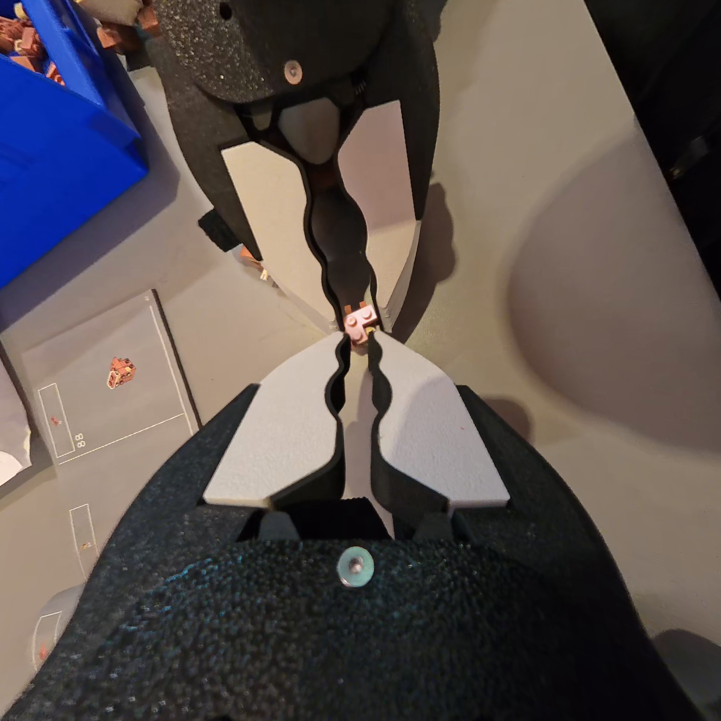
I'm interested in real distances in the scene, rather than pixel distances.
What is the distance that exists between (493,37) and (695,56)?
10.4 centimetres

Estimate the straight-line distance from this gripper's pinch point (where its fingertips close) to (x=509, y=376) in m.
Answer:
0.100

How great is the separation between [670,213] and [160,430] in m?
0.345

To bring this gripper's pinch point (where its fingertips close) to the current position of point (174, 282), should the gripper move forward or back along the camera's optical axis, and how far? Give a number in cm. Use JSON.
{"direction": "forward", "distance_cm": 7.8}

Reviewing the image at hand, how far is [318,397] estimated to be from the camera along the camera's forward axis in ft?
0.294

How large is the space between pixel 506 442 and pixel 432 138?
0.360ft

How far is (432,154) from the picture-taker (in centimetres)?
11.5

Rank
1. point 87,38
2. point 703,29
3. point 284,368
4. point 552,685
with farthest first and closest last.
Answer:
point 87,38, point 703,29, point 284,368, point 552,685

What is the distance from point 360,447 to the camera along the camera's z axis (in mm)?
195

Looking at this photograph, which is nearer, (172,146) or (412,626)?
(412,626)

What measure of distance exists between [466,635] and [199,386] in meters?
0.217

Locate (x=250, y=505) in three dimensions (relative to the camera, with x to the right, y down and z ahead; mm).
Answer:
(-23, 30, 62)

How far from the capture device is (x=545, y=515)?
6.0 cm

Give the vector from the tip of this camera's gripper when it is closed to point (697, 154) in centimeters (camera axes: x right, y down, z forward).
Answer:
(16.9, -9.2, 0.8)

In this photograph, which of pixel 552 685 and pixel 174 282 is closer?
pixel 552 685

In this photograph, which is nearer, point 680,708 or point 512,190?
point 680,708

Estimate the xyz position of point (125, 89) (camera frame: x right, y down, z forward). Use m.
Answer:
(-0.179, -0.207, 0.231)

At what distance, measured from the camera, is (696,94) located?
142 millimetres

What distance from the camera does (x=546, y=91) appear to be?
0.591ft

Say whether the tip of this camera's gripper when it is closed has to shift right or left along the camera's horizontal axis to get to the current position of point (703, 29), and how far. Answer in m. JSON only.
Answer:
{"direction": "right", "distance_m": 0.150}

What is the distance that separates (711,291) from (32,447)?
1.533 feet

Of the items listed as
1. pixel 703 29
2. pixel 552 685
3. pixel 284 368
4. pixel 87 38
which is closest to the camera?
pixel 552 685

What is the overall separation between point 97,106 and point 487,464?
26.2 cm

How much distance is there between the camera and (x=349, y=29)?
0.094m

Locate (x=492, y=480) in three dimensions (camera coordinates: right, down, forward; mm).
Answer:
(29, 26, 67)

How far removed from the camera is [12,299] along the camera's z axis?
24.5 centimetres

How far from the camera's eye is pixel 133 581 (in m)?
0.050
